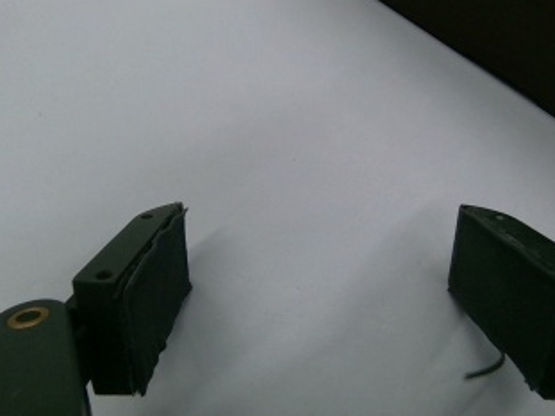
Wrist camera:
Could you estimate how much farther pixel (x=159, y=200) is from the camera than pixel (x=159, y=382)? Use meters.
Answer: 0.024
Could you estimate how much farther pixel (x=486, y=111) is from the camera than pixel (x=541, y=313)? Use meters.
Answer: 0.068
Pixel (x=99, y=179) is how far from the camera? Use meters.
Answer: 0.122
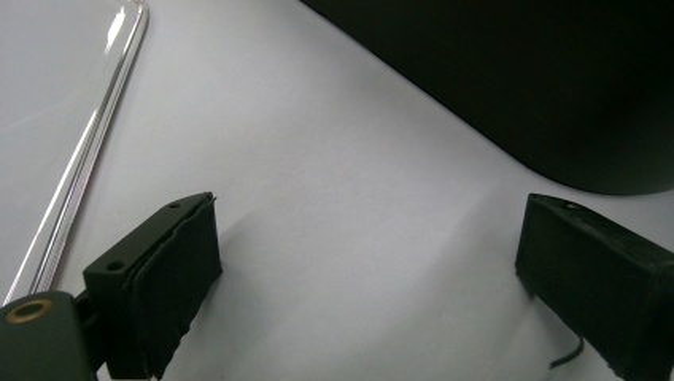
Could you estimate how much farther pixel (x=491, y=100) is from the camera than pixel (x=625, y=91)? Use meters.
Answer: 0.029
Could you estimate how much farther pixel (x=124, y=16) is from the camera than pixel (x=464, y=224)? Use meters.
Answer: 0.044
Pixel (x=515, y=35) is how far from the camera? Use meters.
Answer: 0.087
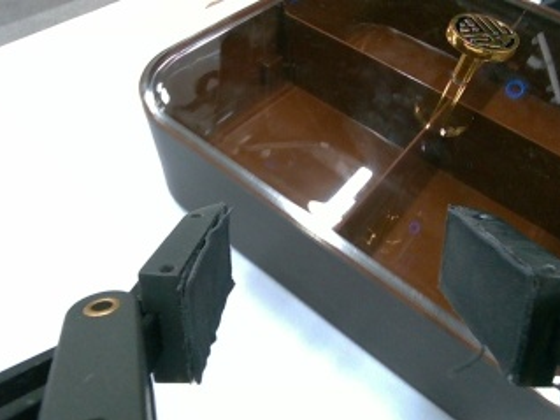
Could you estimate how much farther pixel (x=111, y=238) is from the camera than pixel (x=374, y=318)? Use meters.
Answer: 0.056
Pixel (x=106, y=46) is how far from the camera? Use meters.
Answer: 0.315
